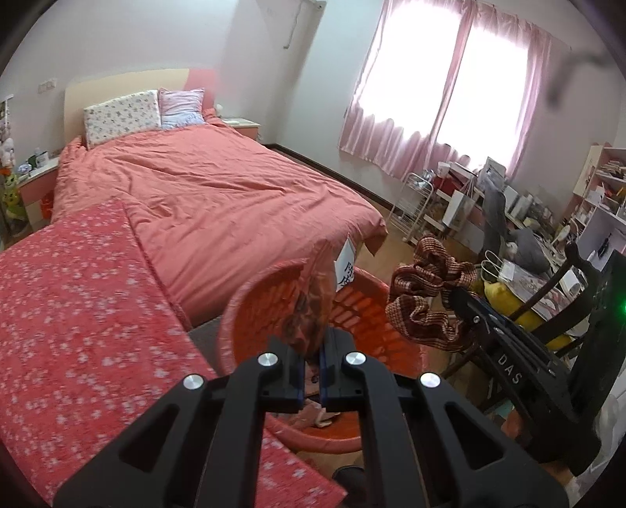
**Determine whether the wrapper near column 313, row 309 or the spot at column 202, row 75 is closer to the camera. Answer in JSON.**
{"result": "wrapper near column 313, row 309"}

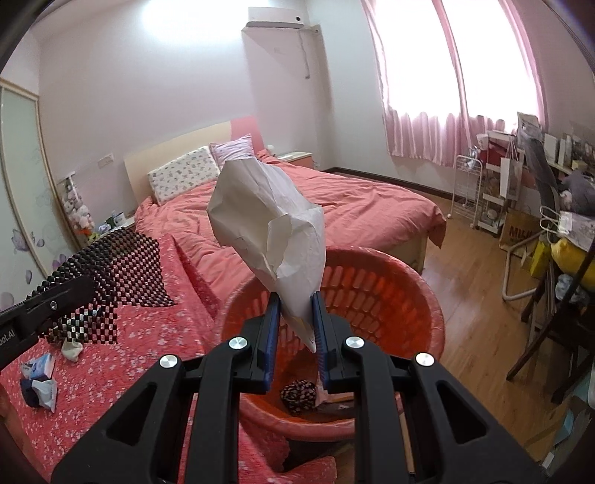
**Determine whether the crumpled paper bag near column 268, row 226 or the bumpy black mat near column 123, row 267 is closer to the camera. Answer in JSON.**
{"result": "crumpled paper bag"}

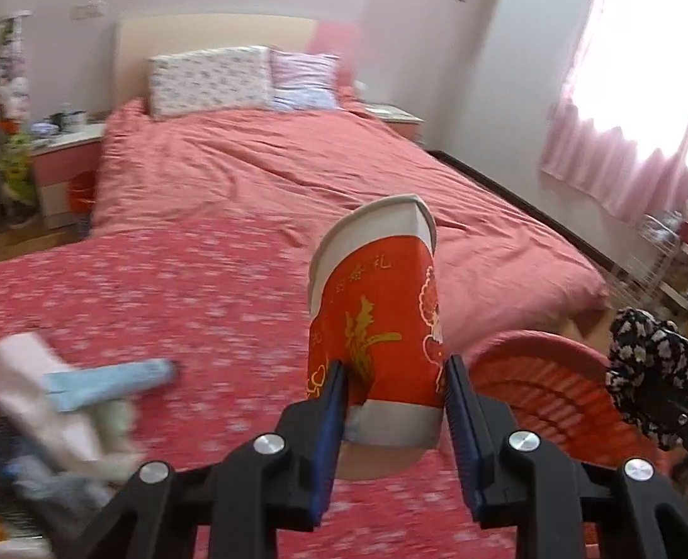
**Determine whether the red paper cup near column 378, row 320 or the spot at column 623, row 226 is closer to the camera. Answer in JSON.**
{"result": "red paper cup near column 378, row 320"}

